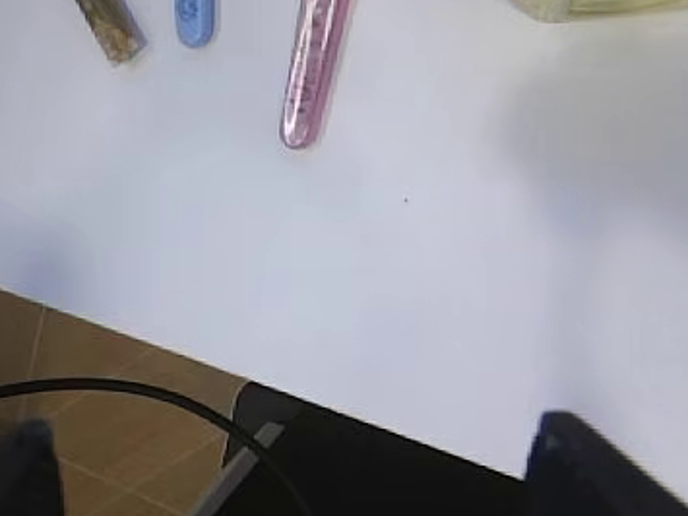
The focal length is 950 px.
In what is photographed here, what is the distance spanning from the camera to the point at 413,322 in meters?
0.34

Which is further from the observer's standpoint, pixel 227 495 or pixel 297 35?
pixel 227 495

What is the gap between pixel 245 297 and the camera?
1.207 feet

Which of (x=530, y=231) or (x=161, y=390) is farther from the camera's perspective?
(x=161, y=390)

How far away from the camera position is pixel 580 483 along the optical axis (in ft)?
0.33

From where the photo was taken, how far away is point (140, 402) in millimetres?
1242

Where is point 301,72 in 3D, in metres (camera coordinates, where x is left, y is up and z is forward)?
(0.016, 0.068, 0.350)

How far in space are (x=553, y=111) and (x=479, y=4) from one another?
46mm

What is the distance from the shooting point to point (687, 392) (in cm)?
30.3

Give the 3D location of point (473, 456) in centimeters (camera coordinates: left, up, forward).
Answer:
(-4.4, -6.8, 33.1)

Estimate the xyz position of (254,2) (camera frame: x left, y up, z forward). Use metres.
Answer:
(0.034, 0.098, 0.365)

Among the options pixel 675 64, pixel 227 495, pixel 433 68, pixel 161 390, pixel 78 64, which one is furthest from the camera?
pixel 227 495

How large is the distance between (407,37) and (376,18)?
1.4 centimetres

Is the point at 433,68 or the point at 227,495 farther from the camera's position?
the point at 227,495

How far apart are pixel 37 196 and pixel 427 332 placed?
0.611 feet

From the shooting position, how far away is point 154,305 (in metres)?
0.39

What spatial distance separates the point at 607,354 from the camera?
0.31 m

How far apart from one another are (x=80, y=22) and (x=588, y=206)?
22.6 centimetres

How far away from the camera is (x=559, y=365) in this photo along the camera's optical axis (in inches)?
12.56

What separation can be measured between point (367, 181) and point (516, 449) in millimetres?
107

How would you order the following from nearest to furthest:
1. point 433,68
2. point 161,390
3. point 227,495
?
point 433,68, point 161,390, point 227,495

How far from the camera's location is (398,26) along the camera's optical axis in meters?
0.34

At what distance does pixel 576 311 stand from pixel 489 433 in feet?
0.17
